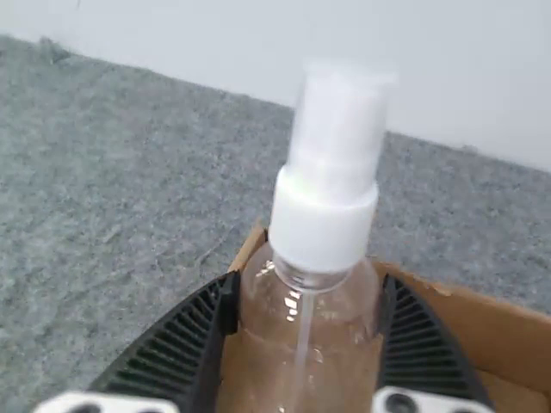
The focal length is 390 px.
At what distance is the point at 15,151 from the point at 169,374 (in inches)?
15.82

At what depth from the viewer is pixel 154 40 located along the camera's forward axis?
48.0 cm

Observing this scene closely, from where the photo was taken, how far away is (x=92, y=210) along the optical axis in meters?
0.351

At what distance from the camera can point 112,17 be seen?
0.475 m

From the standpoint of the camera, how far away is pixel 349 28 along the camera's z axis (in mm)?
397

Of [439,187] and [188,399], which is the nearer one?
[188,399]

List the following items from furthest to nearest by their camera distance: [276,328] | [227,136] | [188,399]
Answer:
[227,136] → [276,328] → [188,399]

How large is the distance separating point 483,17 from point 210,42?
0.289 meters

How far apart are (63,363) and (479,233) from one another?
348 mm

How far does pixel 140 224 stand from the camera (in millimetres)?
344

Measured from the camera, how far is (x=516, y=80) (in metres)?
0.384

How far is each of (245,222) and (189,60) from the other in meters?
0.250

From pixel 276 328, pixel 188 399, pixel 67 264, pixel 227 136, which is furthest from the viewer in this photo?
pixel 227 136

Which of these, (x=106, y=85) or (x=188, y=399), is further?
(x=106, y=85)

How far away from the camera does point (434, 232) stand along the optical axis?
0.359 m

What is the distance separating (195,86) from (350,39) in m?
0.202

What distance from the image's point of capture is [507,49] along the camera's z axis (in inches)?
14.45

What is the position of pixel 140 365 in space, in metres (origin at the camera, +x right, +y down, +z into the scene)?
(-0.035, 0.039, 0.095)

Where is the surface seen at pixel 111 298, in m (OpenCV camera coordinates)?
(-0.127, 0.067, 0.288)

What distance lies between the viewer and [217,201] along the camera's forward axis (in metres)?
0.370

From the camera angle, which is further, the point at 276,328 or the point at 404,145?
the point at 404,145

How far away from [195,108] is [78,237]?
21.0 cm

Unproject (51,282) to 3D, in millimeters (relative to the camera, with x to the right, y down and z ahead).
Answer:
(-175, 57, 295)
